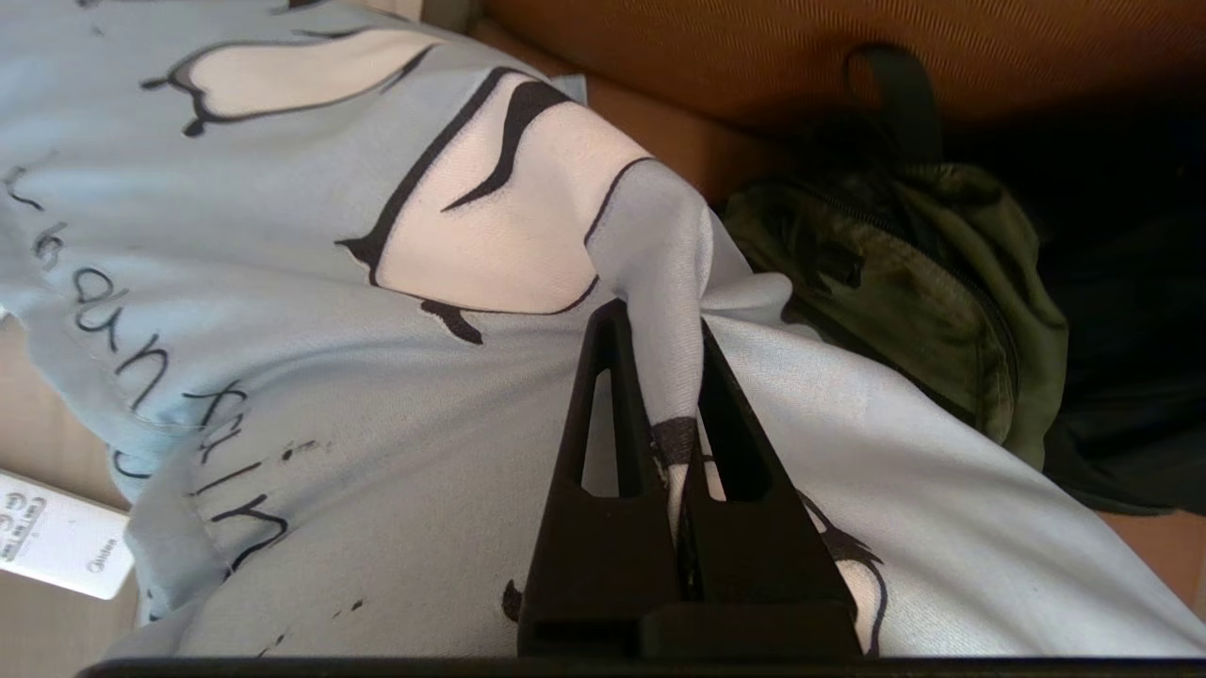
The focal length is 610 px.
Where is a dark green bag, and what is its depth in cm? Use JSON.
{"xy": [923, 282], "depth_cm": 35.5}
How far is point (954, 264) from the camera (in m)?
0.349
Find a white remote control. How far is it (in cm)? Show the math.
Position in the image: (56, 547)
Edges: (45, 582), (74, 495)
Size in the image = √((74 − 45)² + (582 − 495)²) = 92 px
Actual size ≈ 5.1 cm
Distance from the camera = focal length × actual size ÷ size in the image = 610 × 5.1 ÷ 92 = 33.8 cm
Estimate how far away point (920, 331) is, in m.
0.387
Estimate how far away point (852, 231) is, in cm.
37.6
